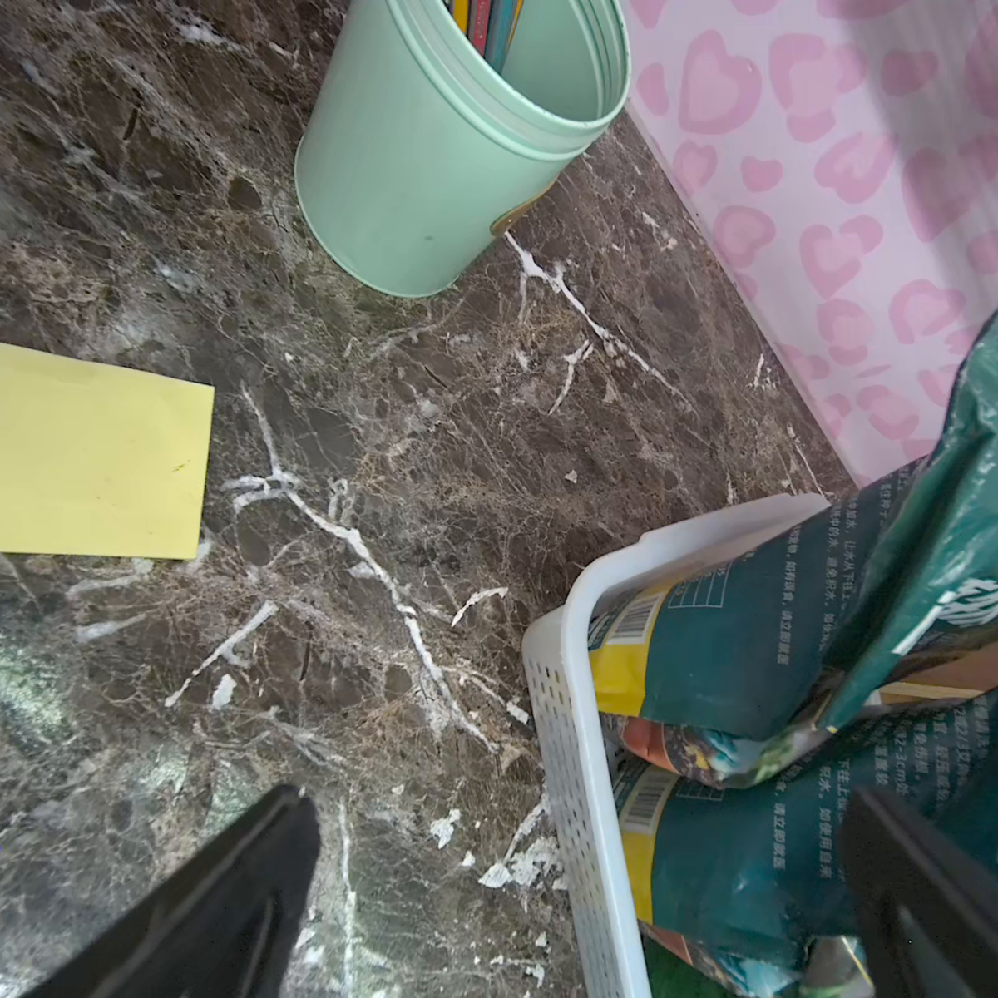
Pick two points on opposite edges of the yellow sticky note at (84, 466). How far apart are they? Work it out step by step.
Physical size ≈ 7.7 cm
Endpoints: (71, 553), (101, 364)
Size in pixels = √((101 − 71)² + (553 − 364)²) = 191 px
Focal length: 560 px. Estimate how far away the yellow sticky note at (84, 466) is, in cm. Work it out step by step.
Distance = focal length × physical size ÷ size in pixels = 560 × 7.7 ÷ 191 = 22.6 cm
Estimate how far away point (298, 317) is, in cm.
29.8
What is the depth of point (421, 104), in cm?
21.8
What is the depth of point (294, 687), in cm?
27.4
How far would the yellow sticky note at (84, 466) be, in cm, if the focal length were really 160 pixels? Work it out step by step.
Distance = focal length × physical size ÷ size in pixels = 160 × 7.7 ÷ 191 = 6.5 cm
